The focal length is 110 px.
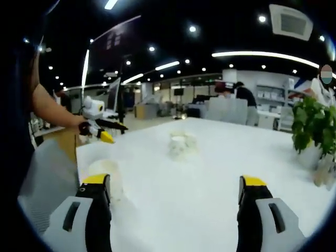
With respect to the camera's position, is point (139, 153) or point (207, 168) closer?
point (207, 168)

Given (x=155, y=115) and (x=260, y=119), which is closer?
(x=260, y=119)

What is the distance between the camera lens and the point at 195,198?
0.752 ft

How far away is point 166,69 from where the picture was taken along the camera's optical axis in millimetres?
5312

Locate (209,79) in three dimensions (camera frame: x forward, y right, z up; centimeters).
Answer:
(513.5, 184.4, 249.8)

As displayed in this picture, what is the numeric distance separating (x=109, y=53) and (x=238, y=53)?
3491mm

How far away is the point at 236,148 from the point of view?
476mm

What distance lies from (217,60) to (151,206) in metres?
5.146

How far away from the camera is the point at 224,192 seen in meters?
0.234

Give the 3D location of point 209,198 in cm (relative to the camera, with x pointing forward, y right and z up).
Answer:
(22.2, 8.8, -17.4)

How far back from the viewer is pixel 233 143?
0.543 metres

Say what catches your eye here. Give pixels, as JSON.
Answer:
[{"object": "single cup", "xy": [103, 172]}, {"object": "potted green plant", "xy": [309, 126]}]

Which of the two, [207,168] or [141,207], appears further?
[207,168]

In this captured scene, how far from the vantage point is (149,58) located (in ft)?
12.629

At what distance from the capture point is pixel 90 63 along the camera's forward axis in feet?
2.107

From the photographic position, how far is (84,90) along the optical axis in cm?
451.9

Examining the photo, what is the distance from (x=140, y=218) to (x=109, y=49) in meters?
0.954

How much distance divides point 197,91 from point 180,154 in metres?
5.548
